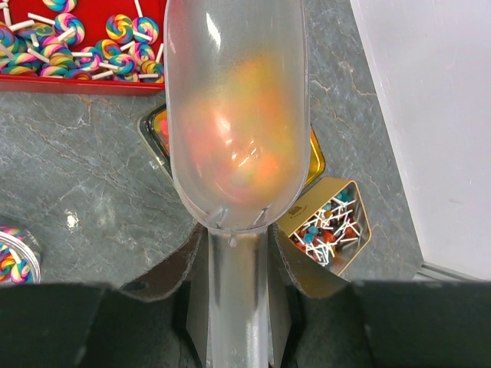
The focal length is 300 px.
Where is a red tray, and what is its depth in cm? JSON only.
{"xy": [90, 11], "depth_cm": 27.0}
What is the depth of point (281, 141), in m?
0.122
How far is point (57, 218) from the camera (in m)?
0.279
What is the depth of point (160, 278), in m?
0.078
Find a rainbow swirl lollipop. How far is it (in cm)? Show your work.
Pixel: (118, 24)
Opposite edges: (107, 30), (132, 27)
Size in the image = √((132 - 107)² + (30 - 27)²) = 25 px
Physical size ≈ 2.3 cm
Depth = focal length · physical size / size in the image = 300 · 2.3 / 25 = 27.6 cm
